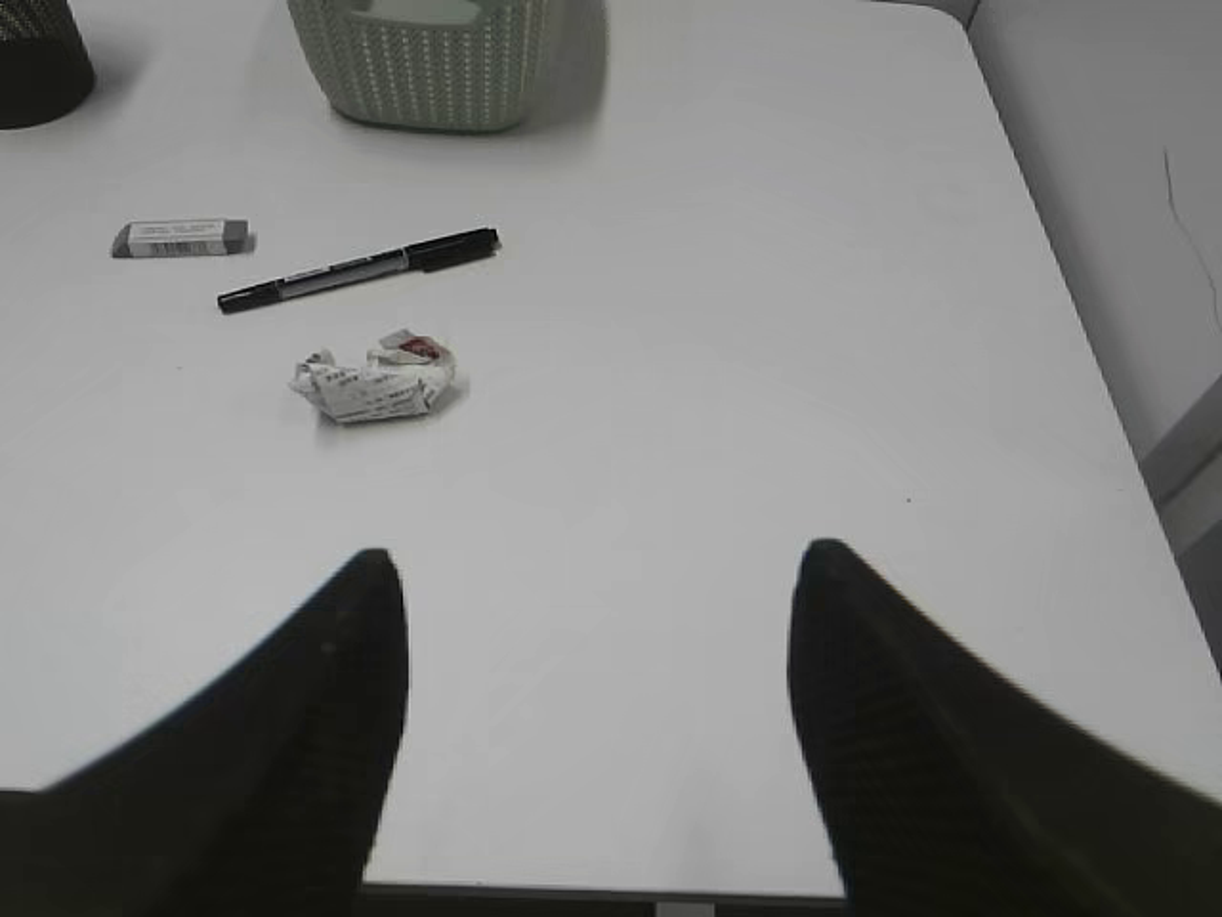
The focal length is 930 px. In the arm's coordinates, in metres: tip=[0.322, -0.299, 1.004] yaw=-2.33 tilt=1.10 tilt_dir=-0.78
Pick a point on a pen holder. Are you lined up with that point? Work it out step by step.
Pen holder: at (434, 65)
Where the gripper would land if lowered vertically: below the image
Offset right in the image ≈ -0.076 m
Offset up in the image ≈ 0.400 m
Image right, in the arm's axes = (cos(yaw), sin(yaw)) = (cos(-2.33), sin(-2.33)) = (-0.688, -0.725)
Image up, in the arm's axes = (-sin(yaw), cos(yaw)) = (0.725, -0.688)
Move = offset right · image right + offset up · image up = -0.076 · (-0.688, -0.725) + 0.400 · (0.725, -0.688) = (0.342, -0.220) m
Goal = tip + move = (0.322, -0.299) + (0.342, -0.220) = (0.664, -0.519) m
Distance to move = √(0.342² + (-0.220)²) = 0.407 m
Lined up (within 0.02 m)? 0.407 ≥ 0.02, so no
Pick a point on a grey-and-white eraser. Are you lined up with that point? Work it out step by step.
Grey-and-white eraser: at (155, 237)
Where the gripper would land if lowered vertically: below the image
Offset right in the image ≈ -0.202 m
Offset up in the image ≈ 0.302 m
Image right, in the arm's axes = (cos(yaw), sin(yaw)) = (cos(-2.33), sin(-2.33)) = (-0.688, -0.725)
Image up, in the arm's axes = (-sin(yaw), cos(yaw)) = (0.725, -0.688)
Move = offset right · image right + offset up · image up = -0.202 · (-0.688, -0.725) + 0.302 · (0.725, -0.688) = (0.358, -0.061) m
Goal = tip + move = (0.322, -0.299) + (0.358, -0.061) = (0.680, -0.360) m
Distance to move = √(0.358² + (-0.061)²) = 0.363 m
Lined up (within 0.02 m)? 0.363 ≥ 0.02, so no
